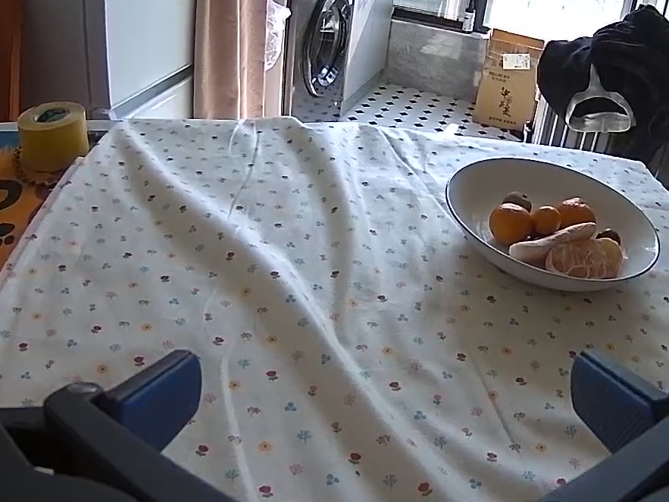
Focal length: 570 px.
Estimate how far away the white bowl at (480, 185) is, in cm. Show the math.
Real size ≈ 20.1 cm
Edges: (449, 181), (649, 269)
Apparent size = √((649 − 449)² + (269 − 181)²) = 219 px
Distance = focal length × real size ÷ apparent size = 570 × 20.1 ÷ 219 = 52.3 cm
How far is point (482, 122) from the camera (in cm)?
271.8
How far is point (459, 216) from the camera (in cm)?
48.9
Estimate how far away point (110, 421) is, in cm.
7.8
